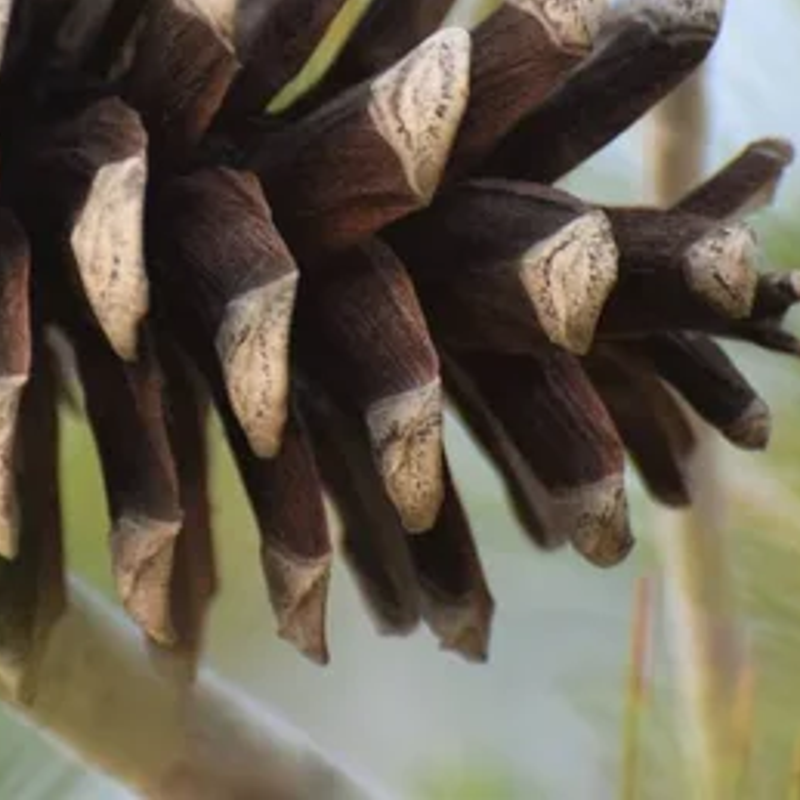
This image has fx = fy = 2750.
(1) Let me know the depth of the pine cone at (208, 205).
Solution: 18.6cm
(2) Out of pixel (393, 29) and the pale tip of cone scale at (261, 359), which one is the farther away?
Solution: pixel (393, 29)
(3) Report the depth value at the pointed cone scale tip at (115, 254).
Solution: 17.5cm
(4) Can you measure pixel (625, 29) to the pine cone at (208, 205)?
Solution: 3.6cm
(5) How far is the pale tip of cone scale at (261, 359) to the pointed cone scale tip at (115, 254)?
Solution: 1.1cm
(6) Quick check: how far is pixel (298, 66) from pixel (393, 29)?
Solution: 1.1cm
